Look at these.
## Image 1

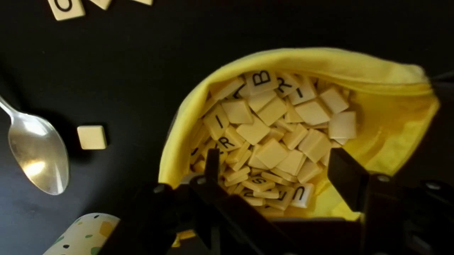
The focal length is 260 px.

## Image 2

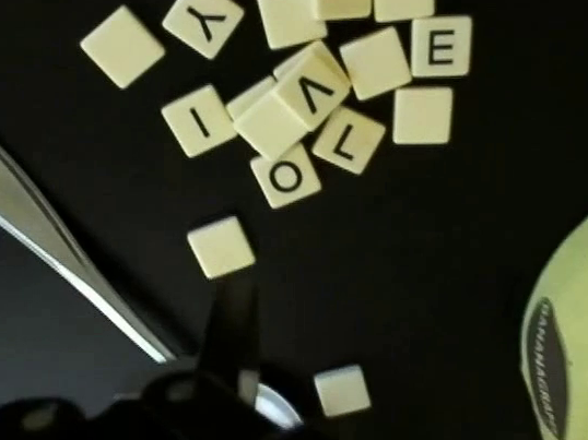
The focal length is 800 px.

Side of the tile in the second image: left.
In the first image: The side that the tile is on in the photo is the right.
